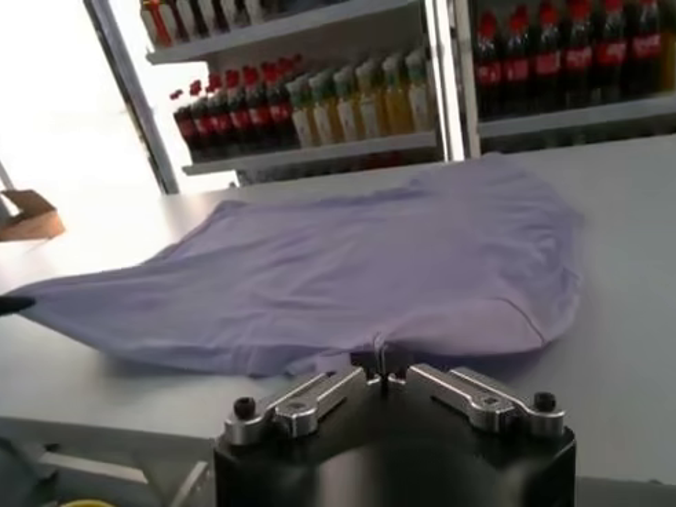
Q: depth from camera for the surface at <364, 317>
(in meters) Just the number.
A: 0.409
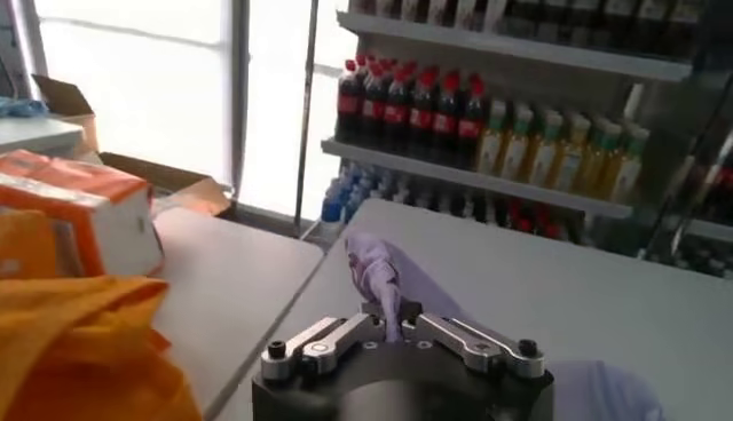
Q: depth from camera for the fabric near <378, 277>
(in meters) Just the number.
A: 0.250
